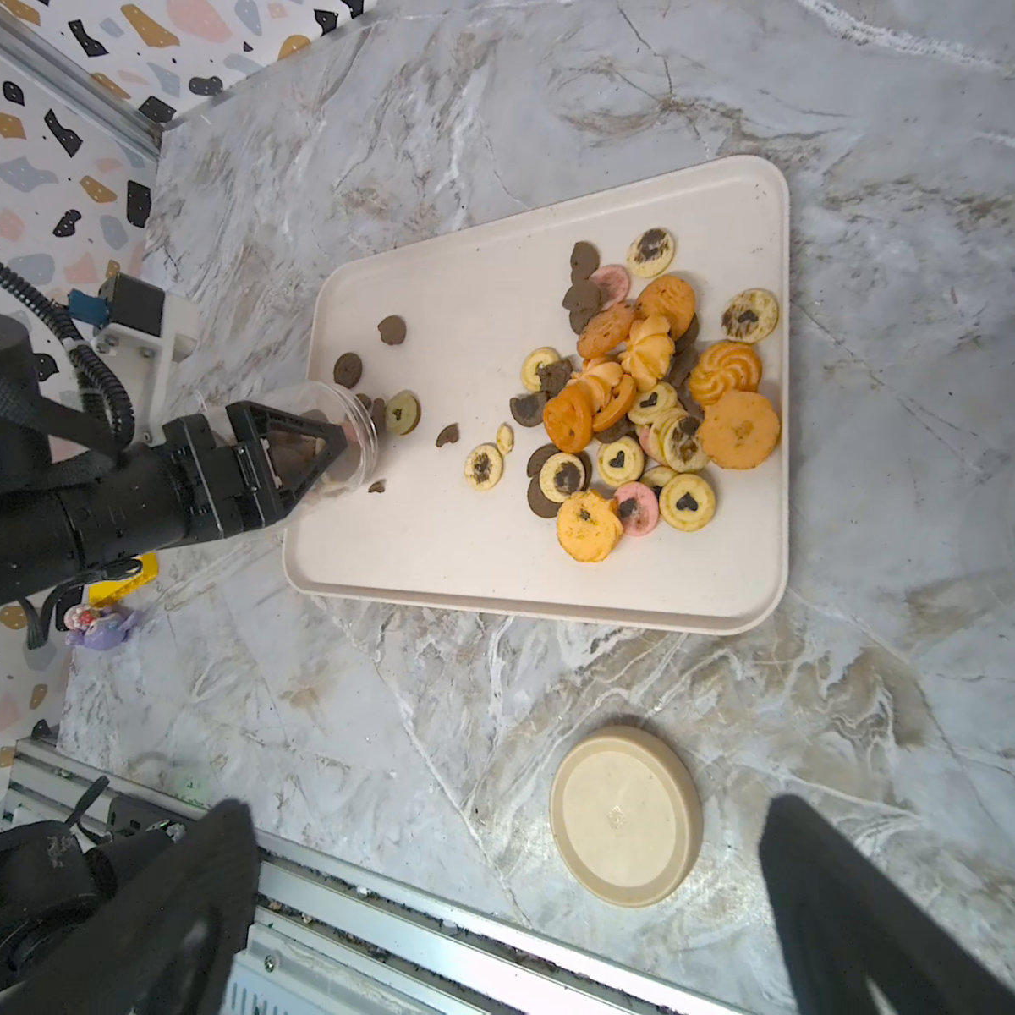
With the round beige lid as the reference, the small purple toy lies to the left in the picture.
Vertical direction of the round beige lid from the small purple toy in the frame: down
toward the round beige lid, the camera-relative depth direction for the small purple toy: closer
